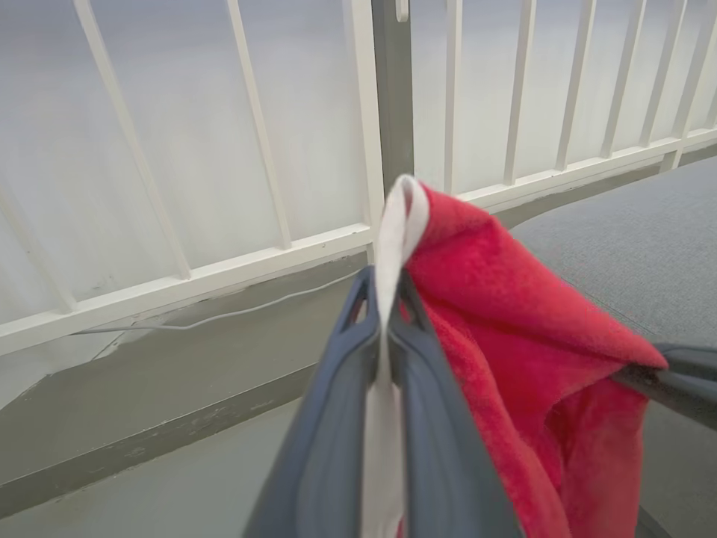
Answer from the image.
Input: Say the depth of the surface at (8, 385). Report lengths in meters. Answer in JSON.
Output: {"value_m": 0.692}
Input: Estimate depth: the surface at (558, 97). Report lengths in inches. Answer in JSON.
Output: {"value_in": 41.9}
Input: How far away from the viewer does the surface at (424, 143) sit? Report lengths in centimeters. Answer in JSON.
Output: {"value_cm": 97.3}
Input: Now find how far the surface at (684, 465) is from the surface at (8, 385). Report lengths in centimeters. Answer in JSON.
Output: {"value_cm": 107.1}
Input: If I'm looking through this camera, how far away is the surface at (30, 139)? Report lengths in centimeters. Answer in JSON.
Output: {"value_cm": 66.2}
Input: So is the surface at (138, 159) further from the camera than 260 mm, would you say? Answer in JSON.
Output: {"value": true}
